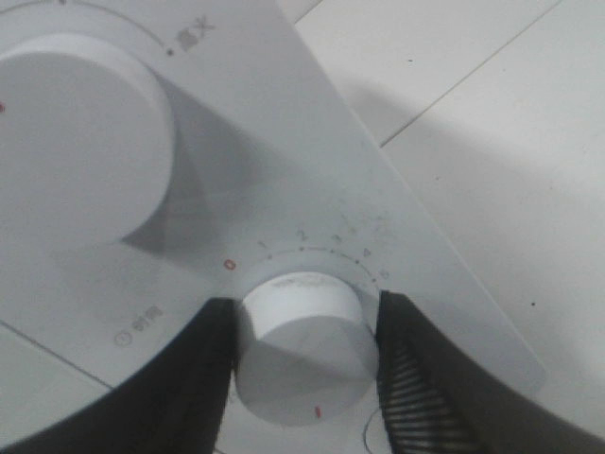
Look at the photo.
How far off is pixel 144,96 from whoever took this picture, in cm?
approx. 8.3 cm

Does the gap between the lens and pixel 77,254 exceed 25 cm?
no

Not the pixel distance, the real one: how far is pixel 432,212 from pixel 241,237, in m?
approx. 0.210 m

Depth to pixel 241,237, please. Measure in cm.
approx. 11.7 cm

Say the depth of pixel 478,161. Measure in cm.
approx. 30.7 cm

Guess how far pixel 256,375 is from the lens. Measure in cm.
approx. 11.1 cm

